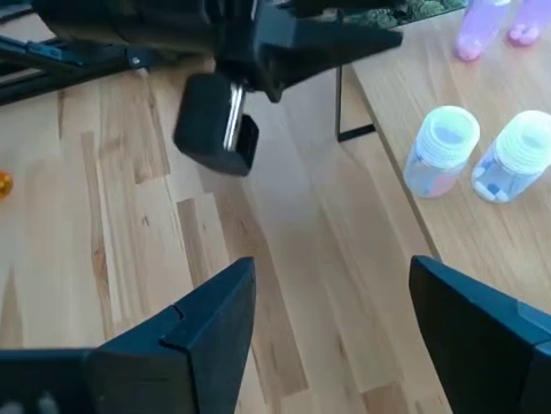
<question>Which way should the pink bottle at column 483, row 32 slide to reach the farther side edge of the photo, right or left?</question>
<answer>left</answer>
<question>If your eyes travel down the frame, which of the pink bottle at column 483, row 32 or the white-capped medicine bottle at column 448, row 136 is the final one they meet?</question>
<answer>the white-capped medicine bottle</answer>
